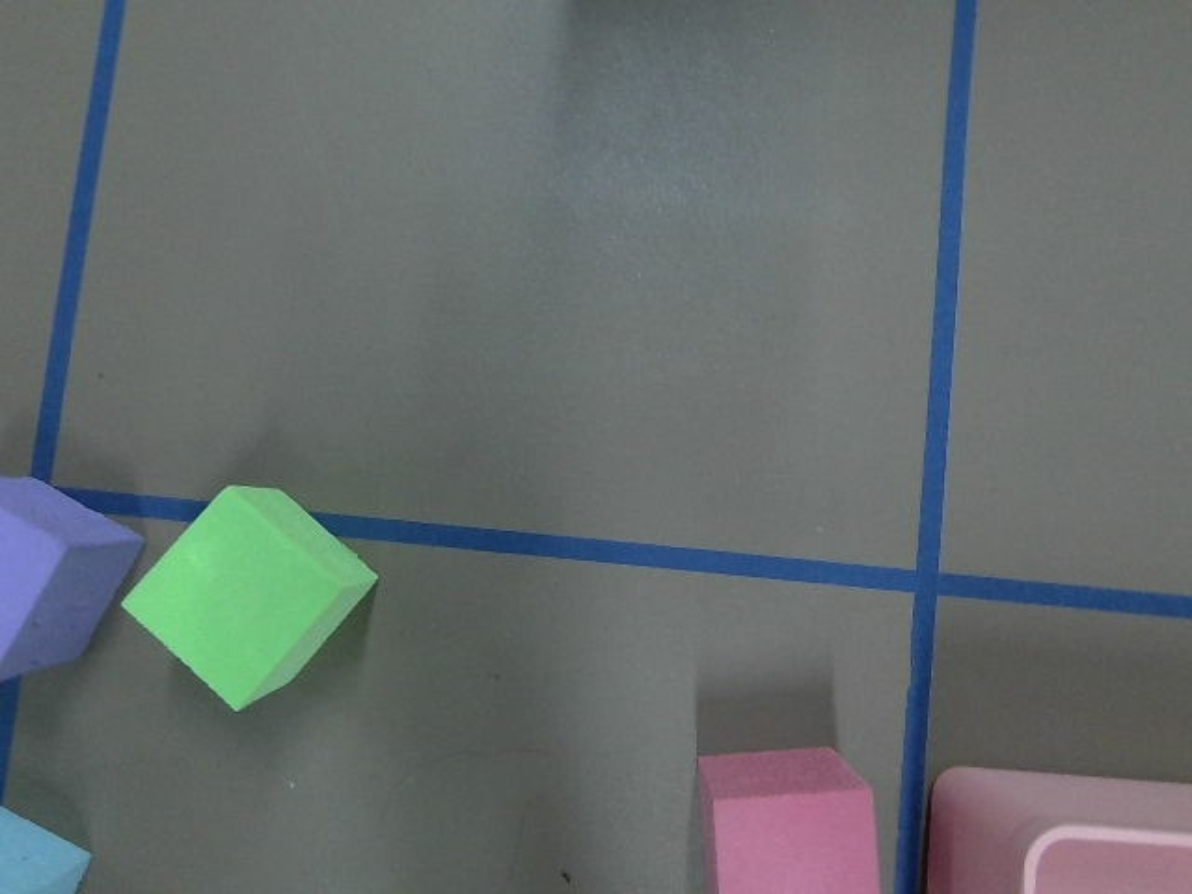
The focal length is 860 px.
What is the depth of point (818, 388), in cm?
39.3
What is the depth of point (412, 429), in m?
0.392
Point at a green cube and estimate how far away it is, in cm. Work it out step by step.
Pixel: (254, 585)
Endpoints: (187, 661), (314, 520)
Size in the image = sqrt((314 - 187)**2 + (661 - 520)**2) = 190 px
Physical size ~ 7.5 cm
Distance from the camera = focal length * physical size / size in the image = 860 * 7.5 / 190 = 33.9 cm
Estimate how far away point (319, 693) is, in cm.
38.1
